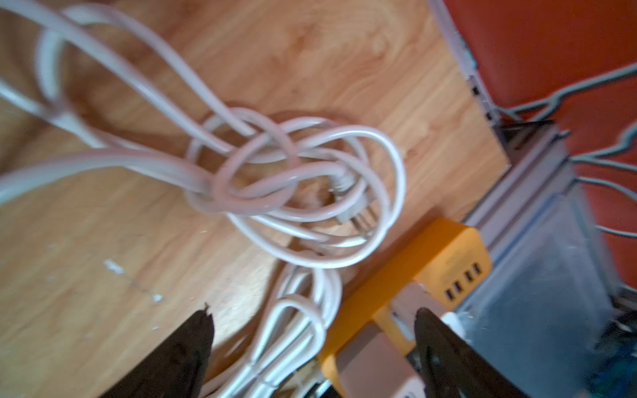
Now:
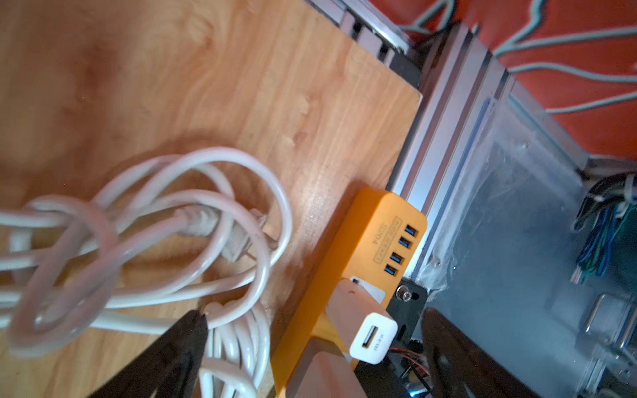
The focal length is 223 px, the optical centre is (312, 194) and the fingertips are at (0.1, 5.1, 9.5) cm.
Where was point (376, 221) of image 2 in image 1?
[455, 245]
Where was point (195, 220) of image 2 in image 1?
[345, 174]
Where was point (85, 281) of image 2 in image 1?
[276, 181]
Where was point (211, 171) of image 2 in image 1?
[359, 145]
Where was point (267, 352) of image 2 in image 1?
[334, 312]
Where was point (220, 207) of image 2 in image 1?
[362, 173]
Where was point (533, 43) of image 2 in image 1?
[610, 163]
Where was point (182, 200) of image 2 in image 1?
[336, 156]
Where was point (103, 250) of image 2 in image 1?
[290, 164]
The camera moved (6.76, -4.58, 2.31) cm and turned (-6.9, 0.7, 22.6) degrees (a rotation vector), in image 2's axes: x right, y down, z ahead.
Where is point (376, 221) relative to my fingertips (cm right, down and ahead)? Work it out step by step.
Same point in image 1: (455, 245)
Lens distortion: small
Without the rotation = (455, 245) rotated by (6.9, -0.7, -22.6) degrees = (454, 161)
Disparity in x = 454 − 376 = 78 px
Pixels from centre = 454 − 312 = 142 px
Depth = (focal length × move right − pixels from centre × move ahead) / disparity = (223 × 6.76 − 142 × 2.31) / 78 = (1507.48 − 328.02) / 78 = 1179.46 / 78 = 15.1 cm
Right of the camera = (x − centre x) × depth / focal length = (376 − 312) × 15.1 / 223 = 4.3 cm
Down from the camera = (y − centre y) × depth / focal length = (221 − 194) × 15.1 / 223 = 1.8 cm
Offset = (right, down, depth) − fingertips = (4.3, 1.8, 15.1) − (0.1, 5.1, 9.5) = (4.2, -3.3, 5.6) cm
Between the fingers? no
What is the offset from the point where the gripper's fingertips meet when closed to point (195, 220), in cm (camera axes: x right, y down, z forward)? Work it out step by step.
Same point in image 1: (345, 174)
Lens distortion: small
Without the rotation = (345, 174) rotated by (6.9, -0.7, -22.6) degrees = (327, 136)
Disparity in x = 327 − 195 = 132 px
Pixels from centre = 327 − 312 = 15 px
Depth = (focal length × move right − pixels from centre × move ahead) / disparity = (223 × 6.76 − 15 × 2.31) / 132 = (1507.48 − 34.65) / 132 = 1472.83 / 132 = 11.2 cm
Right of the camera = (x − centre x) × depth / focal length = (195 − 312) × 11.2 / 223 = -5.9 cm
Down from the camera = (y − centre y) × depth / focal length = (220 − 194) × 11.2 / 223 = 1.3 cm
Offset = (right, down, depth) − fingertips = (-5.9, 1.3, 11.2) − (0.1, 5.1, 9.5) = (-6.0, -3.8, 1.7) cm
Between the fingers? no
